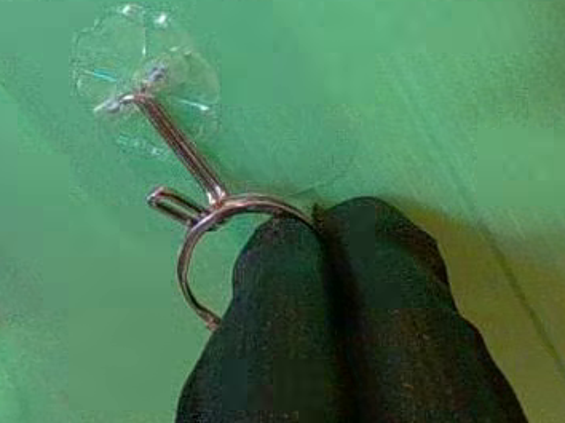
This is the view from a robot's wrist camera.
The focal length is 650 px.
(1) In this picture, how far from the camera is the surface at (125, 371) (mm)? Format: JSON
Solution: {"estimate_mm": 155}
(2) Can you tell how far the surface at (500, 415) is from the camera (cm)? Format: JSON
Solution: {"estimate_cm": 6.3}
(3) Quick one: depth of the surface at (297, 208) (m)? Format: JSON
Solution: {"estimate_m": 0.104}
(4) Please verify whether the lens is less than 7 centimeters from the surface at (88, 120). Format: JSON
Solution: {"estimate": false}
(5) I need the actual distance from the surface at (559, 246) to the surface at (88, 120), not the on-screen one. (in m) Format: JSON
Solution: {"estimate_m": 0.078}
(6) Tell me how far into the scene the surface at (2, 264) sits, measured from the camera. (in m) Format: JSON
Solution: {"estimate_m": 0.149}
